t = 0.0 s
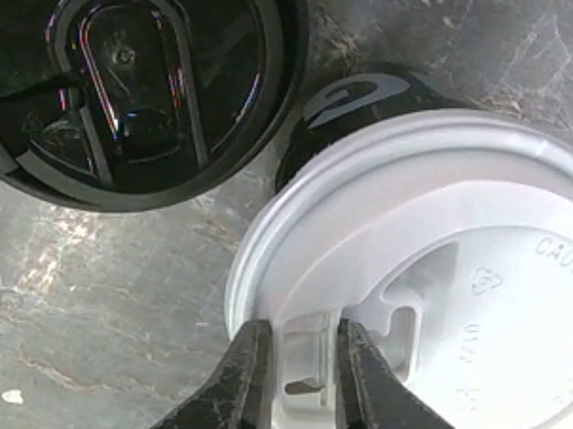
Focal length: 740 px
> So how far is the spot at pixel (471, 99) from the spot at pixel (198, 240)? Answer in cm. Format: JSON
{"estimate_cm": 10.1}
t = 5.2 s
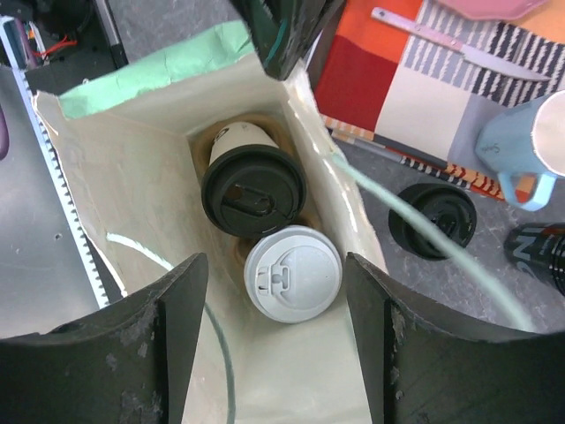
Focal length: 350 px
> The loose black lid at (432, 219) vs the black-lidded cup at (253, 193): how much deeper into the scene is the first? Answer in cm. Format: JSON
{"estimate_cm": 9.2}
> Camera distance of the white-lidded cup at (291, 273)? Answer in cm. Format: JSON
{"estimate_cm": 30.8}
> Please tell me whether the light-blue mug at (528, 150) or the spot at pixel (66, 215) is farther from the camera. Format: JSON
{"estimate": "spot at pixel (66, 215)"}
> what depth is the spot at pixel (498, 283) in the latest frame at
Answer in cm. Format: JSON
{"estimate_cm": 44.6}
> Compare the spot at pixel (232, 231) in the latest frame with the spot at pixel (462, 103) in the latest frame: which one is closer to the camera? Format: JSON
{"estimate": "spot at pixel (232, 231) in the latest frame"}
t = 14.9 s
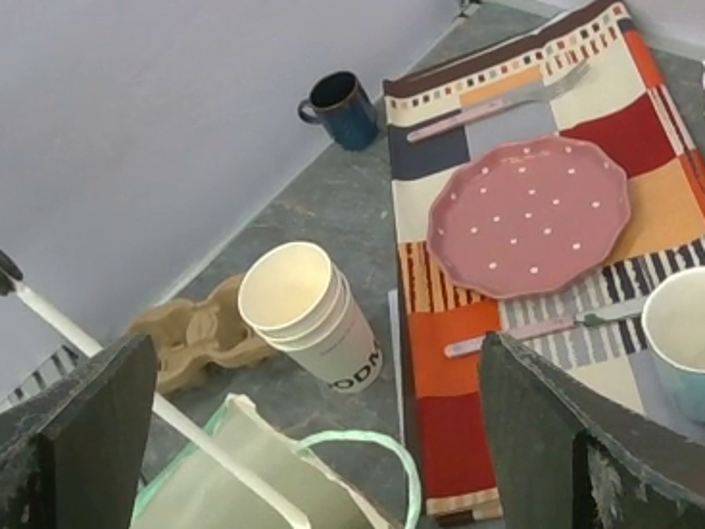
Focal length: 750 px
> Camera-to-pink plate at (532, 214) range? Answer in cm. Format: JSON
{"estimate_cm": 74.2}
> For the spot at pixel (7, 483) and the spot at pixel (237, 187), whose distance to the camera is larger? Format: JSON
{"estimate": "spot at pixel (237, 187)"}
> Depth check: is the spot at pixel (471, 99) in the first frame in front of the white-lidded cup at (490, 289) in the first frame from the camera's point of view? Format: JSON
{"estimate": false}
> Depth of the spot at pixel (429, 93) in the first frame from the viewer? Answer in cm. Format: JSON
{"estimate_cm": 22.2}
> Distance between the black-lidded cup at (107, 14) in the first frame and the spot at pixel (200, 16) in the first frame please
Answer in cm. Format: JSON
{"estimate_cm": 2.0}
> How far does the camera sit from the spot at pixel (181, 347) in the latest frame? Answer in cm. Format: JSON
{"estimate_cm": 82.2}
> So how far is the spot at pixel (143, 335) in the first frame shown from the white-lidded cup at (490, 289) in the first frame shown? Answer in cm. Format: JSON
{"estimate_cm": 14.6}
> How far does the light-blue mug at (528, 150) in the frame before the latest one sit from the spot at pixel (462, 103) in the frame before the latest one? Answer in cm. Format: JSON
{"estimate_cm": 12.4}
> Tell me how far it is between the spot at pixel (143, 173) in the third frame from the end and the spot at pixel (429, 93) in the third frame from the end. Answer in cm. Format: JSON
{"estimate_cm": 9.3}
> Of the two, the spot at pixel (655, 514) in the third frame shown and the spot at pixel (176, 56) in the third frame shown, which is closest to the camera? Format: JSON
{"estimate": "spot at pixel (655, 514) in the third frame shown"}
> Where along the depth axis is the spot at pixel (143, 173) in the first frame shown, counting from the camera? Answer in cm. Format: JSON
{"estimate_cm": 17.5}
